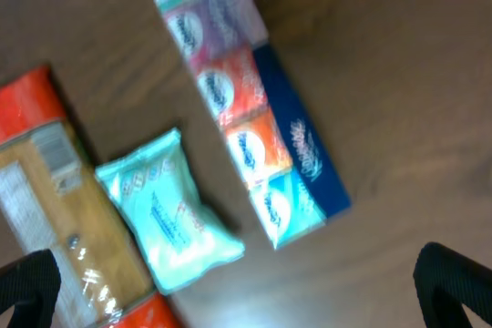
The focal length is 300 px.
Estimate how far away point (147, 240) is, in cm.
26.5
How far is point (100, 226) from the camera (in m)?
0.27
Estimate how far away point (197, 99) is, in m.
0.29
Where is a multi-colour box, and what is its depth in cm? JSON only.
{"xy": [259, 128], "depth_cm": 23.5}
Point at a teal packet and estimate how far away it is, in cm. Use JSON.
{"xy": [163, 214], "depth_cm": 26.2}
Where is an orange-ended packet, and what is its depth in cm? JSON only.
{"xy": [31, 182], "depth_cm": 25.9}
